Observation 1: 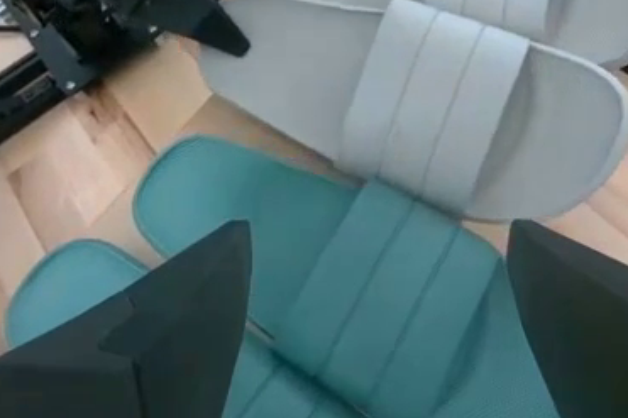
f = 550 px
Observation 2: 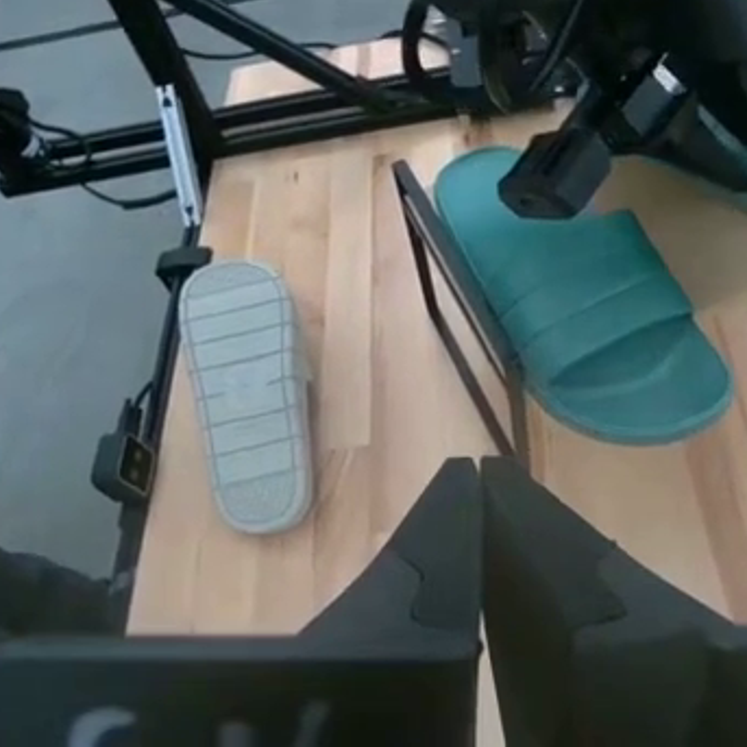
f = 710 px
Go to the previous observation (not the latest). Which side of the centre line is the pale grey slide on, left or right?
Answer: Right.
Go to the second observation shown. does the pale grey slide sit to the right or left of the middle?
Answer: Left.
